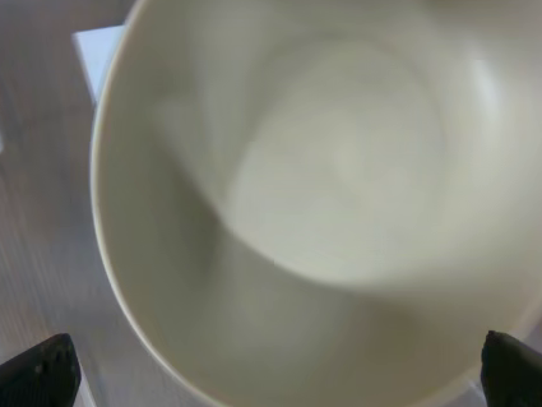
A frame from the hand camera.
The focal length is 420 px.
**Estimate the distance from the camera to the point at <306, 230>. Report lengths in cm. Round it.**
21 centimeters

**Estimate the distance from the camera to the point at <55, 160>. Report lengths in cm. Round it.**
19 centimeters

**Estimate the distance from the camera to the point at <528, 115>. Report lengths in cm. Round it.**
19 centimeters

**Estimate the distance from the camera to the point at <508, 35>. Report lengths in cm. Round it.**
18 centimeters

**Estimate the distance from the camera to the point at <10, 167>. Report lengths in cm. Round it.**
18 centimeters

